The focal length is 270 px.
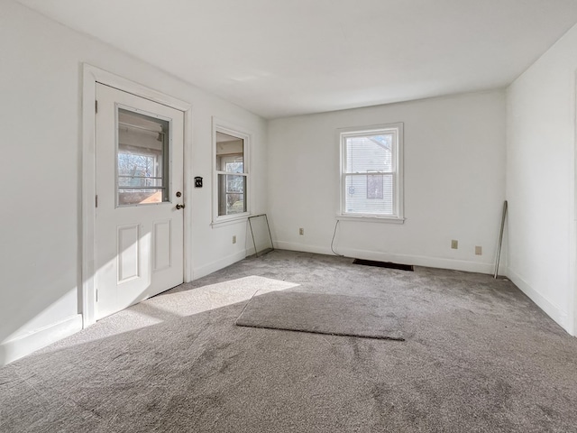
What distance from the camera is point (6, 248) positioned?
1.82 metres

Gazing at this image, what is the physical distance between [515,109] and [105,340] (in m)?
4.75

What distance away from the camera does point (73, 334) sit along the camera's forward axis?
2170 mm

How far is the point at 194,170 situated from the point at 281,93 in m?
1.53

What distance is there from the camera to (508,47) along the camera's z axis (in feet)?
8.07

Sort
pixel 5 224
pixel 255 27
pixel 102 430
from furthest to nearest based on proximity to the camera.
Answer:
1. pixel 255 27
2. pixel 5 224
3. pixel 102 430

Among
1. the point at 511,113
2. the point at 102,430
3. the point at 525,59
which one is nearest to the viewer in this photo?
the point at 102,430

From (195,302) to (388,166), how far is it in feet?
10.9

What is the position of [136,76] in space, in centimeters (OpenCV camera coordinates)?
(-147, -136, 265)

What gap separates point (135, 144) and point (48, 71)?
2.69 ft

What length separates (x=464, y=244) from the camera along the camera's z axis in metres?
3.77

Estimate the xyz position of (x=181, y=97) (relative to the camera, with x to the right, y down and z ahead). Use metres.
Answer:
(-1.23, -1.37, 3.17)

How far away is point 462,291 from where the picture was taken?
9.98 feet

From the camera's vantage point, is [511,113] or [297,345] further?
[511,113]

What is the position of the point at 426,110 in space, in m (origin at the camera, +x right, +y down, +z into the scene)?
(1.95, -1.49, 3.87)

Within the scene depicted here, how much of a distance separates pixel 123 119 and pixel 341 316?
2715 millimetres

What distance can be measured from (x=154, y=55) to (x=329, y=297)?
9.62ft

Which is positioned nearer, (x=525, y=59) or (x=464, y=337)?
(x=464, y=337)

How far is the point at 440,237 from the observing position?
3.91m

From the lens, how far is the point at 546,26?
7.06 ft

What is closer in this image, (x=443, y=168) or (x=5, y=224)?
(x=5, y=224)

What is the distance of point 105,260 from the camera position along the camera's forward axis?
96.7 inches

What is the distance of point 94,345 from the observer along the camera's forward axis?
2.02m
